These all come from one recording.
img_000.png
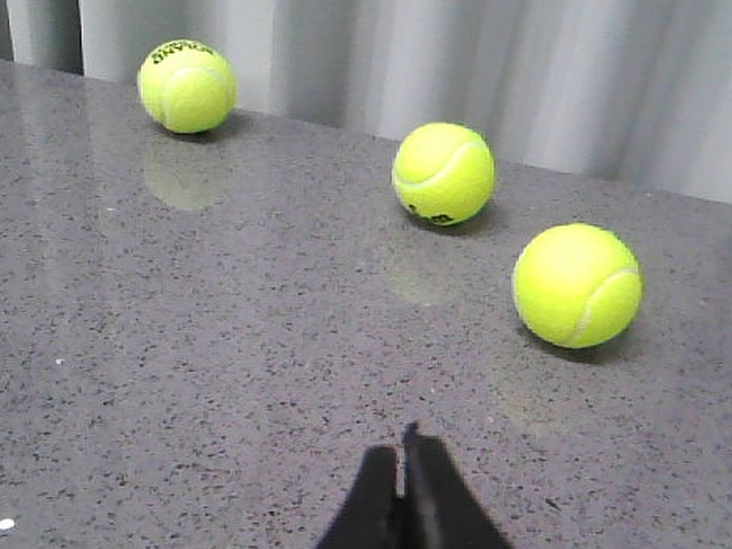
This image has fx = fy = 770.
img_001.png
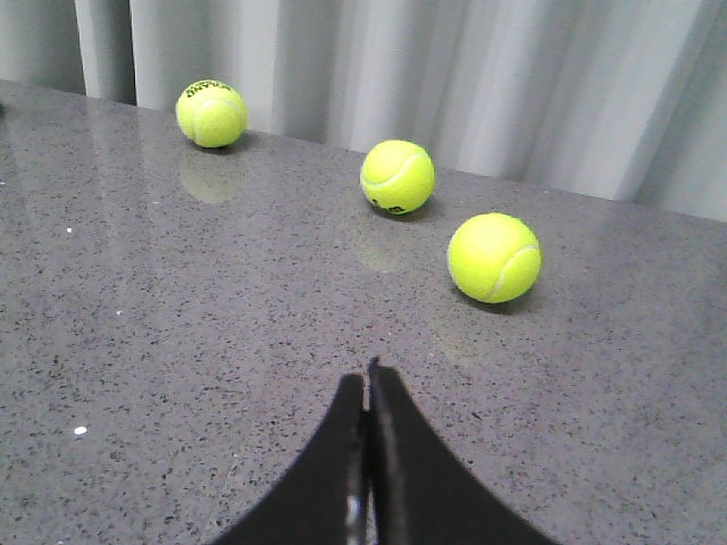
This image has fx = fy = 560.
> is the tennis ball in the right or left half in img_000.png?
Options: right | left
right
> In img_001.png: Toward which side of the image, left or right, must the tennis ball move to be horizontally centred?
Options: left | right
left
